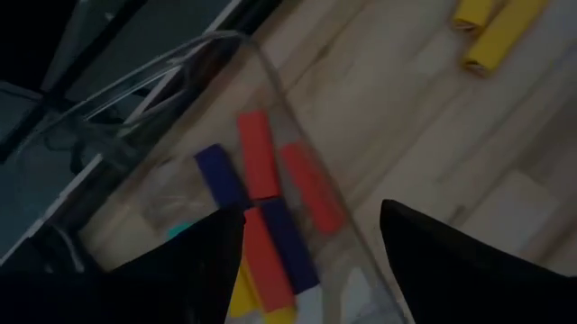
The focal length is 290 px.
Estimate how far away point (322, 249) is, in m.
0.245
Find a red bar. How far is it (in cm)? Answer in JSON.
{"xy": [261, 175], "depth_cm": 24.1}
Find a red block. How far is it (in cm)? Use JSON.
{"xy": [263, 259], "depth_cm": 21.8}
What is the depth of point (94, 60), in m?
1.273
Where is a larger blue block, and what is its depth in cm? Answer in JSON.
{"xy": [291, 247], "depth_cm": 23.0}
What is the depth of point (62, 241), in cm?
25.9
